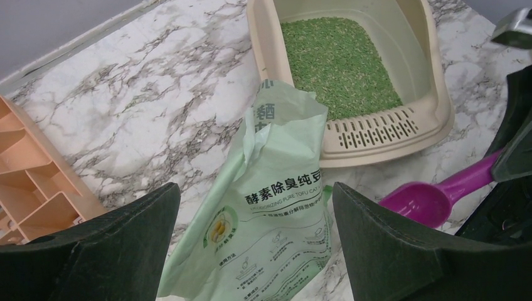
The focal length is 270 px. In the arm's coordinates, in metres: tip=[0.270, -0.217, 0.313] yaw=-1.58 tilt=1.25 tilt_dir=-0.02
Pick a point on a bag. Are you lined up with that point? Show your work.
Bag: pixel (251, 252)
Where the gripper would land if lowered straight down: (256, 221)
Offset right in the picture ≈ -0.005 m
Offset up in the picture ≈ -0.029 m
Picture right, in the arm's axes = (cos(yaw), sin(yaw)) = (cos(-1.58), sin(-1.58)) = (-0.009, -1.000)
Picture up, in the arm's axes = (-sin(yaw), cos(yaw)) = (1.000, -0.009)
Move = offset right · picture right + offset up · picture up = -0.005 · (-0.009, -1.000) + (-0.029) · (1.000, -0.009) = (-0.029, 0.005) m
Target = tip + move = (0.270, -0.217) + (-0.029, 0.005) = (0.241, -0.212) m
Distance to move = √((-0.029)² + 0.005²) = 0.029 m
Lined up (within 0.02 m)? 0.029 ≥ 0.02, so no
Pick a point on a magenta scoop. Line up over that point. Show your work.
Magenta scoop: pixel (421, 200)
Where the gripper would land if lowered straight down: (256, 221)
Offset right in the picture ≈ 0.191 m
Offset up in the picture ≈ 0.026 m
Picture right, in the arm's axes = (cos(yaw), sin(yaw)) = (cos(-1.58), sin(-1.58)) = (-0.009, -1.000)
Picture up, in the arm's axes = (-sin(yaw), cos(yaw)) = (1.000, -0.009)
Move = offset right · picture right + offset up · picture up = 0.191 · (-0.009, -1.000) + 0.026 · (1.000, -0.009) = (0.024, -0.191) m
Target = tip + move = (0.270, -0.217) + (0.024, -0.191) = (0.294, -0.408) m
Distance to move = √(0.024² + (-0.191)²) = 0.193 m
Lined up already (within 0.02 m)? 0.193 ≥ 0.02, so no
